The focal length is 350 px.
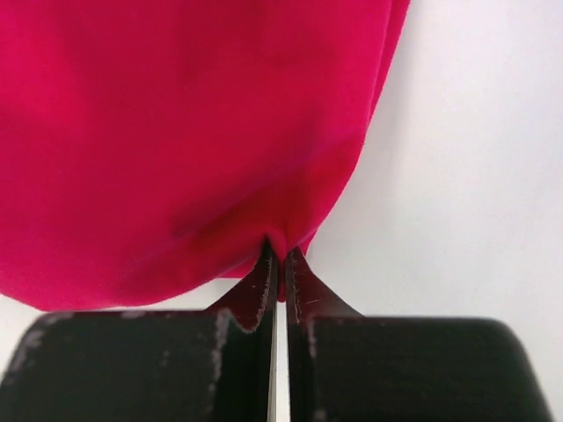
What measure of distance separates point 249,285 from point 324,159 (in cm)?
5.9

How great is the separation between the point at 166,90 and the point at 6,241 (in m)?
0.096

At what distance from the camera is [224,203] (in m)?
0.140

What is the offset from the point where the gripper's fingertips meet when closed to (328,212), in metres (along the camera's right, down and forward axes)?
(0.019, -0.017, -0.010)

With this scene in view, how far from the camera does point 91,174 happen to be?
136mm

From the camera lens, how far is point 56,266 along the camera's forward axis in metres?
0.149

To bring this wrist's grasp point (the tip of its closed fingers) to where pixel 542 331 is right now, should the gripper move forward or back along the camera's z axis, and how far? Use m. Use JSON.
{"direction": "forward", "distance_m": 0.032}

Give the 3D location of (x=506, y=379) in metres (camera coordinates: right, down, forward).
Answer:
(0.020, 0.015, 0.030)

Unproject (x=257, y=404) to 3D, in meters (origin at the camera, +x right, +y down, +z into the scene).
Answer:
(-0.005, 0.035, 0.063)

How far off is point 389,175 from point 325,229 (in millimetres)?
36

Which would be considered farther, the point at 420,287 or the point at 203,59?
the point at 420,287

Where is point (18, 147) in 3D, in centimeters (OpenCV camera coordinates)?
(-10.3, -2.5, 13.1)

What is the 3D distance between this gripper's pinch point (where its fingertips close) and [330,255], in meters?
0.024

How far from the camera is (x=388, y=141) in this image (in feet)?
0.455

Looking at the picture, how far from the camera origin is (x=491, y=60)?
0.419 feet

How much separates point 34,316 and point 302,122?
0.159m

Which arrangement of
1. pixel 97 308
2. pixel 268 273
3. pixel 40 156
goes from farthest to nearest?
1. pixel 97 308
2. pixel 40 156
3. pixel 268 273

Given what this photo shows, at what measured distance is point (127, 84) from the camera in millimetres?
122

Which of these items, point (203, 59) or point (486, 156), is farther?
point (486, 156)

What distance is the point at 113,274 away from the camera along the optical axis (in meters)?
0.151

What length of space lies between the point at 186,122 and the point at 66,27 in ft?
0.158

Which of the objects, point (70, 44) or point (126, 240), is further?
point (126, 240)

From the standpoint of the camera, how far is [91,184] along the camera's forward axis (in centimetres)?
13.8

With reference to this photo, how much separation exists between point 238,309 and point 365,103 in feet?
0.276

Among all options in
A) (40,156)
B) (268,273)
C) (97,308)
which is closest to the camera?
(268,273)

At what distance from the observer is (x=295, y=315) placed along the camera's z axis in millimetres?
77

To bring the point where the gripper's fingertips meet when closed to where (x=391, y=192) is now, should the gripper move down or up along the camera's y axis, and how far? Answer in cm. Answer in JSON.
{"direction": "up", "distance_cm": 2.6}
